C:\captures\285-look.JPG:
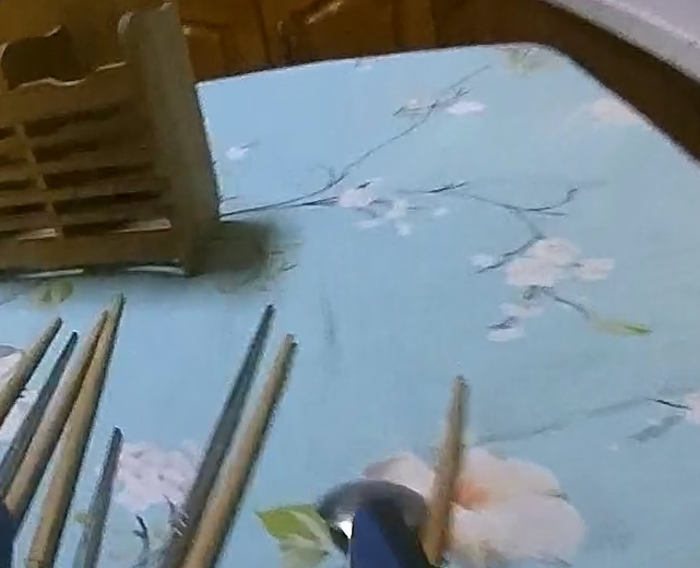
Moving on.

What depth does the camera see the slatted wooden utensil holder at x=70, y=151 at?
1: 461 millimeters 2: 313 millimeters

2

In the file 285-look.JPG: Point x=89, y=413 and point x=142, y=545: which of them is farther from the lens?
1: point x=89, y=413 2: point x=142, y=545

1

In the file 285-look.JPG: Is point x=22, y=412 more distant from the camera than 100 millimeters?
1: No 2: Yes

2

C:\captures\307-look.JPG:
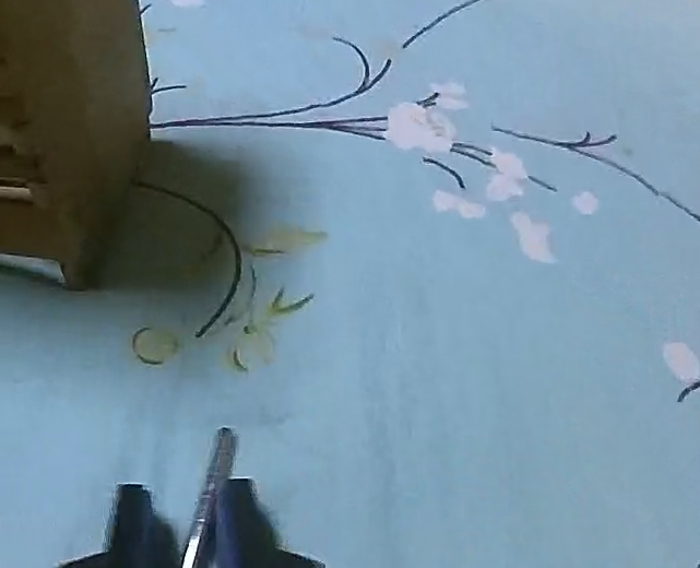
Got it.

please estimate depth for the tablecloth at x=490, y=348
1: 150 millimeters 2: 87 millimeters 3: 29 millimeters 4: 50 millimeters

1

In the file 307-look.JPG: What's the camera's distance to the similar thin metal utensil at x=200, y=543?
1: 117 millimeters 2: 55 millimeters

1

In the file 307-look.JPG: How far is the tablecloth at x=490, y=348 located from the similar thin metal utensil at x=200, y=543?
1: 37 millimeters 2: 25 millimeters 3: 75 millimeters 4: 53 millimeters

3

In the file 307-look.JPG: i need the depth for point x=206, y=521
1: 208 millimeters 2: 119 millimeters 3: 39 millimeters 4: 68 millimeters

2

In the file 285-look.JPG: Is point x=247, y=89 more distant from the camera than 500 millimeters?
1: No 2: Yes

2

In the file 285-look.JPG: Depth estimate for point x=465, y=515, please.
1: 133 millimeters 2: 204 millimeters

2

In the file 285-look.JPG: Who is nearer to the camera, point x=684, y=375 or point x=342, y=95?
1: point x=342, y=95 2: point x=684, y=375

2

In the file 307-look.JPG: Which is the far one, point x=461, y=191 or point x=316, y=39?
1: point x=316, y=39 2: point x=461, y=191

1

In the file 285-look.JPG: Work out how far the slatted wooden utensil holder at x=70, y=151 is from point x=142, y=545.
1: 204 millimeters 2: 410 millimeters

1

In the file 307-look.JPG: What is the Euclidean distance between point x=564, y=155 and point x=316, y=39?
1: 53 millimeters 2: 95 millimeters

2

